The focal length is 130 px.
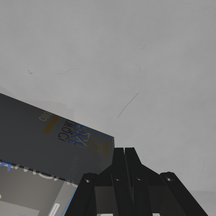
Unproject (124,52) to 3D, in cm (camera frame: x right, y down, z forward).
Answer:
(1.4, -4.6, 11.2)

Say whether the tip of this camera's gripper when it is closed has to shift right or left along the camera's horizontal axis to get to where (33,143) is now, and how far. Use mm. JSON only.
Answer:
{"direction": "left", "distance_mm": 65}

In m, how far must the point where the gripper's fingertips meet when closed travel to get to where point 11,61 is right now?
0.12

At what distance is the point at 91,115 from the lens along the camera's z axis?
0.14m

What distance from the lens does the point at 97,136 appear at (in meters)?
0.14

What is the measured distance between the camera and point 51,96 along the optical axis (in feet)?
0.42

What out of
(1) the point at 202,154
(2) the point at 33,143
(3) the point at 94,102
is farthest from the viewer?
(1) the point at 202,154

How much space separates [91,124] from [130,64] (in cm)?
7.0

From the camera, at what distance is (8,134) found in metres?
0.09

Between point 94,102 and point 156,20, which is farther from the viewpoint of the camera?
point 94,102

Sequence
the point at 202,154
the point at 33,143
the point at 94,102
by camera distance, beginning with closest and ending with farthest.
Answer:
the point at 33,143
the point at 94,102
the point at 202,154

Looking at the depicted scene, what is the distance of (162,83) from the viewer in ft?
0.40

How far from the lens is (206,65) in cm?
11.5

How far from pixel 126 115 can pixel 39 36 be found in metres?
0.10

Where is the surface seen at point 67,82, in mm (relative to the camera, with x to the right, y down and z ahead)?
(-37, -23, 123)

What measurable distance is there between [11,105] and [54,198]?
0.09m

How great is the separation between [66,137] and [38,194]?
43mm

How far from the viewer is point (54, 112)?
136 millimetres

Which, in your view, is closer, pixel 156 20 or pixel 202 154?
pixel 156 20

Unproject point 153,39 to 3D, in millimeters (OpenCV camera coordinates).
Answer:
(36, -55, 107)

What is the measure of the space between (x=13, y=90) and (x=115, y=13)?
0.370 feet

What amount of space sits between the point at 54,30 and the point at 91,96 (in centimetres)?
6.1

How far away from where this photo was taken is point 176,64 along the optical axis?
11.5 centimetres

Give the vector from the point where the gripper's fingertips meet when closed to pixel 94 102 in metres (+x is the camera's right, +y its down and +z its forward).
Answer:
(-0.024, -0.043, 0.035)

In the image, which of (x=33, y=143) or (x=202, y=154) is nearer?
(x=33, y=143)

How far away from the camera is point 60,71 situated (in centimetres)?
11.9
